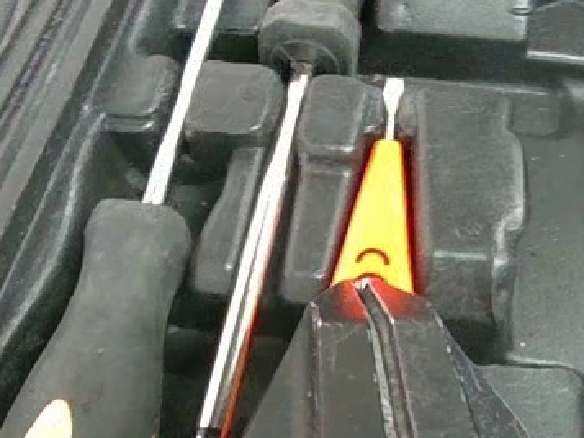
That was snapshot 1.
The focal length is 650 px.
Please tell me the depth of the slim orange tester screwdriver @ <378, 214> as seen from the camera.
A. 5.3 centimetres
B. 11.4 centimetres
B
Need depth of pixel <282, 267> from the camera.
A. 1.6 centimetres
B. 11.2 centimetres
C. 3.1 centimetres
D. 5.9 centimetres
B
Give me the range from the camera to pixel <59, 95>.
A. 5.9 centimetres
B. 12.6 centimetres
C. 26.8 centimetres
B
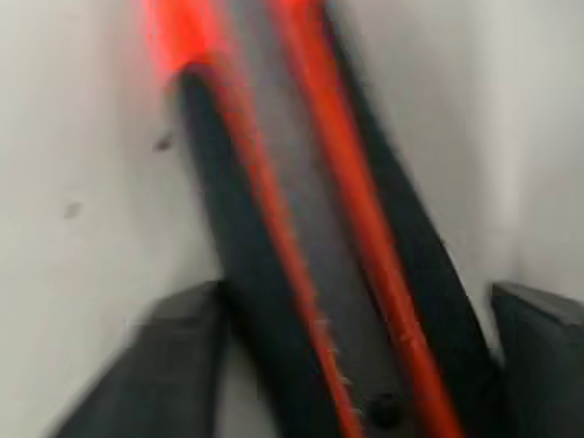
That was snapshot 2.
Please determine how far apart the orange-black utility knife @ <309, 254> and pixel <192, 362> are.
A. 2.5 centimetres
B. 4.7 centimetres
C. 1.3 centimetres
A
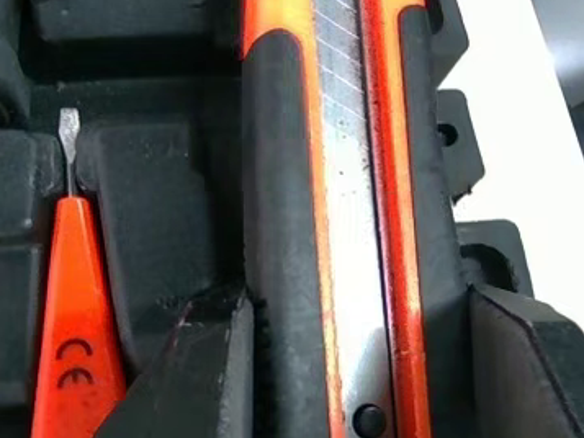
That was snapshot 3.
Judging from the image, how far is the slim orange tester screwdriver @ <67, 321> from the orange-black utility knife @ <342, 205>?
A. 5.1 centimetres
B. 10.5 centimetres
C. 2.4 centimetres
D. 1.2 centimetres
A
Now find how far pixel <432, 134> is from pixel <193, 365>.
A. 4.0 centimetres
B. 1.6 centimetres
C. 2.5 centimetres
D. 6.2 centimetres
D
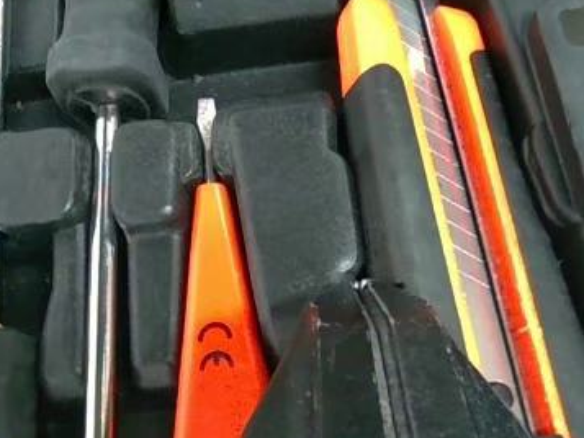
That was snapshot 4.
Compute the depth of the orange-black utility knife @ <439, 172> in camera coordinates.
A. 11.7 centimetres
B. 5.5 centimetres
A
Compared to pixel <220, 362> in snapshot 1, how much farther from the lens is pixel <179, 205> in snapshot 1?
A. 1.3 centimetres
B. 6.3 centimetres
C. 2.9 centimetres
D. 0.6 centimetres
C
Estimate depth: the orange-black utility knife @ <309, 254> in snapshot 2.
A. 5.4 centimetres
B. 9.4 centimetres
B
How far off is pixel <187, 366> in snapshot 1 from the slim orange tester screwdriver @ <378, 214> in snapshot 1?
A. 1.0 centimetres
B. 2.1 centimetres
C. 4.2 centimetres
C
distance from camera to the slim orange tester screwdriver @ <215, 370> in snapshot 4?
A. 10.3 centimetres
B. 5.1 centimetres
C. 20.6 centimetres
A
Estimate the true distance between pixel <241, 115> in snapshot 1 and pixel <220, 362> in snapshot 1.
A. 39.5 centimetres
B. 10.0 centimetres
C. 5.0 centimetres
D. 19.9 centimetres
C
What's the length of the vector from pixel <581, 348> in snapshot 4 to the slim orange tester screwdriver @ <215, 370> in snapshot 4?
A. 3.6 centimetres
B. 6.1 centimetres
B
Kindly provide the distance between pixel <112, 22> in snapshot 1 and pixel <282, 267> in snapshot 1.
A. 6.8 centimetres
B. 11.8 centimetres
A
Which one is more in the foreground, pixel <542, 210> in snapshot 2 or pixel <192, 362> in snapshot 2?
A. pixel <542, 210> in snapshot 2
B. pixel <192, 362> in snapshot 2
B
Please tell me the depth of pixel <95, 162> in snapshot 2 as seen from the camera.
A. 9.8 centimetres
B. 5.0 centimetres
A
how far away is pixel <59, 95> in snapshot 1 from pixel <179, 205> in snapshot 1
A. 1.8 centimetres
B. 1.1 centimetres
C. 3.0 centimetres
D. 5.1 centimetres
C
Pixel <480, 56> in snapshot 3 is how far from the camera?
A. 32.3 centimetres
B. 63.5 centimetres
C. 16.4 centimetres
C
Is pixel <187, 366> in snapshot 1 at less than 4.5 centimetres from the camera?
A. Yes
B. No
B
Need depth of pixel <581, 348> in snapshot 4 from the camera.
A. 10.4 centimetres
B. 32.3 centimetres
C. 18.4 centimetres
A
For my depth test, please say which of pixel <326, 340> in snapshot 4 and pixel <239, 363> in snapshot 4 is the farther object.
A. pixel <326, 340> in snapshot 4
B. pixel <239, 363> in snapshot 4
B
